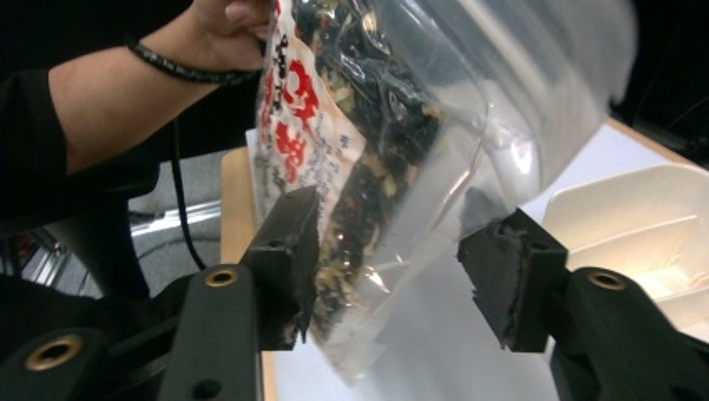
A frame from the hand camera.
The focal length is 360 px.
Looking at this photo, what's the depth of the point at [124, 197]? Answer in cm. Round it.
The depth is 44 cm.
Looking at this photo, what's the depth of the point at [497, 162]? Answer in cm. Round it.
The depth is 9 cm.
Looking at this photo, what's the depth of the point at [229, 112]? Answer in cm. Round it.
The depth is 140 cm.
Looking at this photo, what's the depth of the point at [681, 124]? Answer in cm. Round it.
The depth is 131 cm.
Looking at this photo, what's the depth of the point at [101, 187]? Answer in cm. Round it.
The depth is 43 cm.
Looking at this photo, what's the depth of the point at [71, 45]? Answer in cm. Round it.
The depth is 103 cm.
